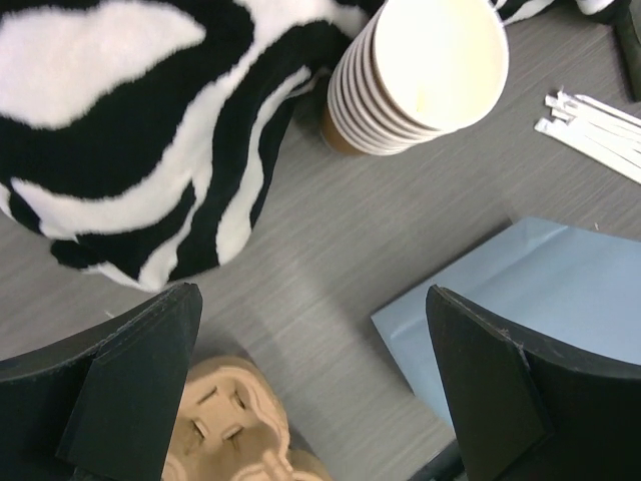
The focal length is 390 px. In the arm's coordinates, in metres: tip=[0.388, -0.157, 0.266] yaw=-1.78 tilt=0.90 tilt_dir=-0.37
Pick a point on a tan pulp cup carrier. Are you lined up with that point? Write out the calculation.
Tan pulp cup carrier: pixel (230, 436)
Spot straight below the gripper: (265, 262)
Gap right in the image ≈ -0.033 m
Gap up in the image ≈ -0.158 m
Image right, in the arm's axes = (cos(yaw), sin(yaw)) = (cos(-1.78), sin(-1.78)) = (-0.208, -0.978)
Image up, in the arm's axes = (-sin(yaw), cos(yaw)) = (0.978, -0.208)
Move = gap right · image right + gap up · image up = -0.033 · (-0.208, -0.978) + (-0.158) · (0.978, -0.208) = (-0.148, 0.065) m
Target = tip + move = (0.388, -0.157) + (-0.148, 0.065) = (0.240, -0.092) m
Length of the move = √((-0.148)² + 0.065²) = 0.162 m
Lined up (within 0.02 m)? 0.162 ≥ 0.02, so no
